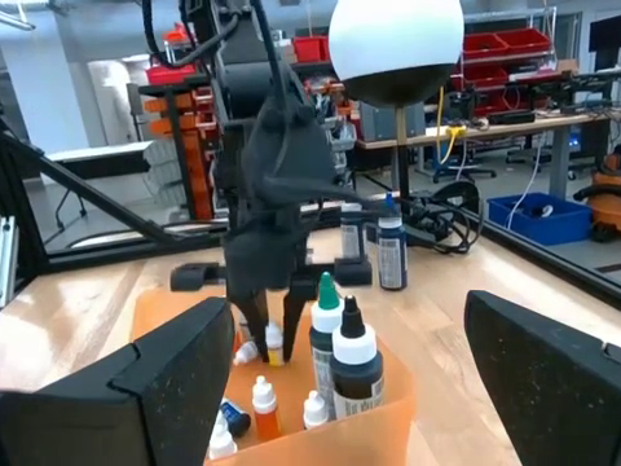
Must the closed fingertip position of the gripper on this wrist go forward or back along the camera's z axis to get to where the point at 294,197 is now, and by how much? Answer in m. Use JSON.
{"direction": "forward", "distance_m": 0.185}

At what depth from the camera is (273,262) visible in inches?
12.51

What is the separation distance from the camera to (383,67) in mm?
572

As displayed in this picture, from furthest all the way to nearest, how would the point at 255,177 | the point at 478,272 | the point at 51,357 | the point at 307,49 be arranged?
the point at 307,49 → the point at 478,272 → the point at 51,357 → the point at 255,177

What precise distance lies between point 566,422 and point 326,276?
20.9cm

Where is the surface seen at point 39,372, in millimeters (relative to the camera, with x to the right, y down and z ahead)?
(-278, 143, 428)

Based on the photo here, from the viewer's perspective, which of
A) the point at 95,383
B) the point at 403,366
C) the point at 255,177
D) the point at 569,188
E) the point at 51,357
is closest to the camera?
the point at 95,383

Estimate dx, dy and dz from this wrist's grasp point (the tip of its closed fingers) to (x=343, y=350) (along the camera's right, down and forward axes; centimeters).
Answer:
(0.8, 4.8, 13.2)

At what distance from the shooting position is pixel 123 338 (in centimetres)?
47.5

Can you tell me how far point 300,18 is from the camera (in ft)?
13.402

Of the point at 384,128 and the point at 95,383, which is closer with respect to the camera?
the point at 95,383

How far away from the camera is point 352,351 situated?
24.0cm

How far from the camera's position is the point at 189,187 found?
2590 millimetres

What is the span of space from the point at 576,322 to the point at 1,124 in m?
0.780

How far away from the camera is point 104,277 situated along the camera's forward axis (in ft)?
2.154

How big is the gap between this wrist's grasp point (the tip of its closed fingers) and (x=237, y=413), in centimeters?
25.2

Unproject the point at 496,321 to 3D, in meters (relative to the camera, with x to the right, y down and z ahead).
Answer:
(0.040, 0.019, 0.091)

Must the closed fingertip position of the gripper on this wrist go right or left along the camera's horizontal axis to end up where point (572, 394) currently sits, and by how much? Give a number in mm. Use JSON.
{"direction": "right", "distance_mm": 33}

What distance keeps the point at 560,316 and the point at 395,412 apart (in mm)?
296

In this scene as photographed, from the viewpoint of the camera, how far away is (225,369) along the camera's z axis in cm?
9.6

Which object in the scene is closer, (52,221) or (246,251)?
(246,251)

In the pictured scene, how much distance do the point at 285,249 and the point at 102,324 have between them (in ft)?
1.056

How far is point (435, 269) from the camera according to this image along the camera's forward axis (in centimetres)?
56.2

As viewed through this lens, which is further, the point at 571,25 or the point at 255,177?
the point at 571,25

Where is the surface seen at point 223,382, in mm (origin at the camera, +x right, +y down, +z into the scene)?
(-20, 34, 94)

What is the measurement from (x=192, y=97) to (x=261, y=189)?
7.554 feet

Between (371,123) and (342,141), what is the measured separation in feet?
0.647
